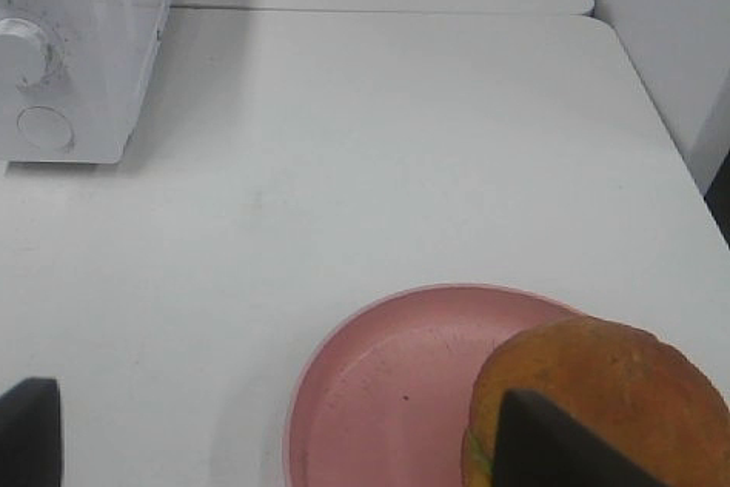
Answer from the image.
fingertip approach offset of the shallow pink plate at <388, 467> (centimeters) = 19.9
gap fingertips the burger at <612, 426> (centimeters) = 21.2
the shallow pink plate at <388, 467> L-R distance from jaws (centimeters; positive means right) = 5.2
